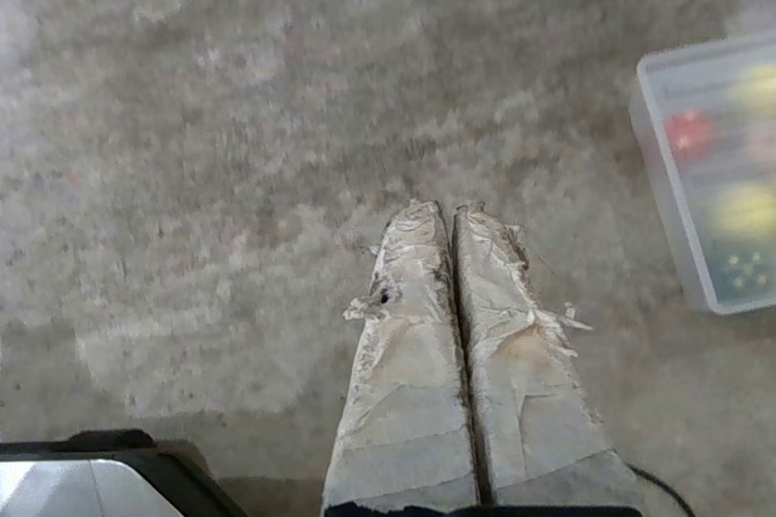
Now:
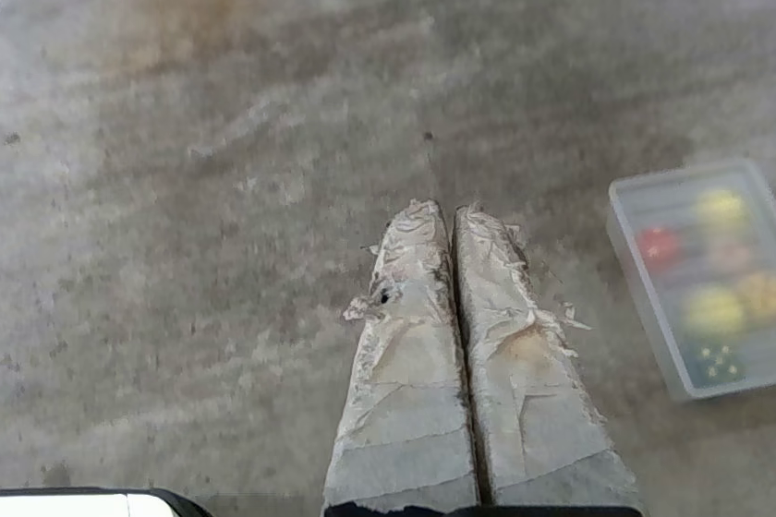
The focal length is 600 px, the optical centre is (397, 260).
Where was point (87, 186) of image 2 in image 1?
[21, 63]
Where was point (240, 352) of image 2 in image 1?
[215, 258]
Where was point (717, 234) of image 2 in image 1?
[759, 121]
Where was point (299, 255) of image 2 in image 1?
[275, 144]
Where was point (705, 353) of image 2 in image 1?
[733, 261]
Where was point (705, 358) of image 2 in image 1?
[732, 268]
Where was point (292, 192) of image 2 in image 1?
[262, 67]
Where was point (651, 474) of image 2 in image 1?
[660, 385]
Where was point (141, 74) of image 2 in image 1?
out of view
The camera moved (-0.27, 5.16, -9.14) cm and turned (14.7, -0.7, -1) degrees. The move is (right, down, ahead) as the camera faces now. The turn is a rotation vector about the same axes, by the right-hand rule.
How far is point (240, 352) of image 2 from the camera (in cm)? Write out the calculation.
In image 1: (215, 258)
Lens distortion: small
Without the rotation = (215, 258) rotated by (-14.7, 0.7, 1) degrees = (216, 412)
Shift in y = 412 − 352 = 60 px
Pixels from centre = 412 − 260 = 152 px
Depth = (focal length × move down − pixels from centre × move ahead) / shift = (600 × 5.16 − 152 × (-9.14)) / 60 = (3096 − (-1389.28)) / 60 = 4485.28 / 60 = 74.8 cm
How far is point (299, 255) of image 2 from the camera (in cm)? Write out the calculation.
In image 1: (275, 144)
Lens distortion: small
Without the rotation = (275, 144) rotated by (-14.7, 0.7, 1) degrees = (285, 297)
Shift in y = 297 − 255 = 42 px
Pixels from centre = 297 − 260 = 37 px
Depth = (focal length × move down − pixels from centre × move ahead) / shift = (600 × 5.16 − 37 × (-9.14)) / 42 = (3096 − (-338.18)) / 42 = 3434.18 / 42 = 81.8 cm
